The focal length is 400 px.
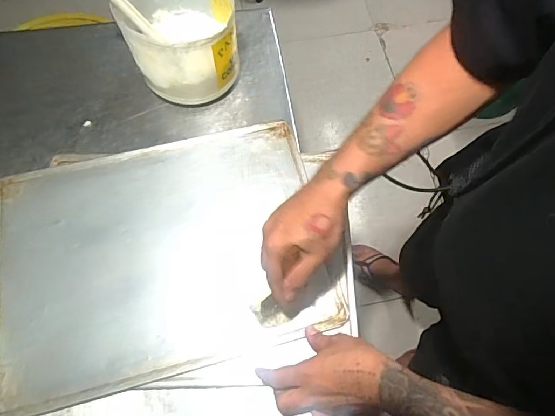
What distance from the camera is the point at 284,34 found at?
5.656 feet

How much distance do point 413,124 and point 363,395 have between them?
0.29 m

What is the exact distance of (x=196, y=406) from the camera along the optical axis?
53.7 cm

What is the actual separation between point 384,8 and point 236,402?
1799mm

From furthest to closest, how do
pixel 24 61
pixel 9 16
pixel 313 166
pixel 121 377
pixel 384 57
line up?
pixel 9 16, pixel 384 57, pixel 24 61, pixel 313 166, pixel 121 377

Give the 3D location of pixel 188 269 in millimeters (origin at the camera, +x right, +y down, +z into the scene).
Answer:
(-127, 87, 591)

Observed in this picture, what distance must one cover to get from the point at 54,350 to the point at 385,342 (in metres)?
1.03

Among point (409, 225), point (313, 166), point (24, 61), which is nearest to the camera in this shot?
point (313, 166)

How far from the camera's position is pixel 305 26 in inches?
68.66

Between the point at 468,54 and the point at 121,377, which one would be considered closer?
the point at 468,54

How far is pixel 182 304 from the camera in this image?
0.57 meters

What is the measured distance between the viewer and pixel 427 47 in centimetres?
38.6

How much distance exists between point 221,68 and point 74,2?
1.81 metres

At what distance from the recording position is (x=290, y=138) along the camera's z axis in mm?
649

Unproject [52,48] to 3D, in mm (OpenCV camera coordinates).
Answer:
(-396, -283, 716)

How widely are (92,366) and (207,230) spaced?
22.4cm

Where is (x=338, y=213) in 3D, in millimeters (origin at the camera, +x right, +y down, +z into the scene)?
(66, 5, 423)

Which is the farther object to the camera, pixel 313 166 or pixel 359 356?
pixel 313 166

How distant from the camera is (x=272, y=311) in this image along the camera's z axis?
20.68 inches

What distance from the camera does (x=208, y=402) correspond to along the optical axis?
54.0 centimetres

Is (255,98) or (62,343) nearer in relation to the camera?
(62,343)

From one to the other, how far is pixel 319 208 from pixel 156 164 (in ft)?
1.06

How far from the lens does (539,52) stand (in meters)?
0.28
